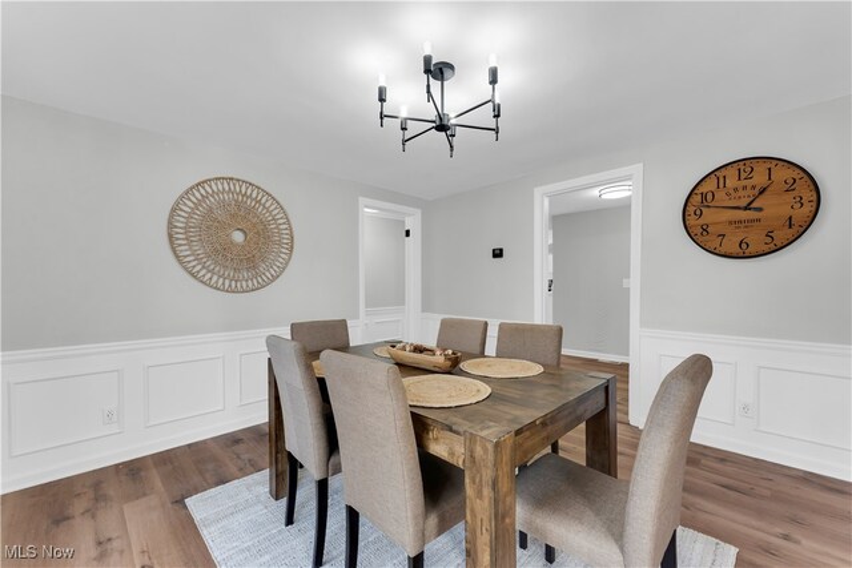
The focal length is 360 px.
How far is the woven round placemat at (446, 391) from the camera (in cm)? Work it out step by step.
Opposite edges: (404, 391), (491, 391)
True size ≈ 35.8 cm
Size in pixels = 491 - 404 = 87 px
Depth = focal length × true size / size in pixels = 360 × 35.8 / 87 = 148.1 cm
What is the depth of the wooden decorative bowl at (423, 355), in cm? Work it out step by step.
Opposite edges: (386, 350), (459, 363)
True size ≈ 37.8 cm
Size in pixels = √((459 - 386)² + (363 - 350)²) = 74 px
Depth = focal length × true size / size in pixels = 360 × 37.8 / 74 = 183.9 cm
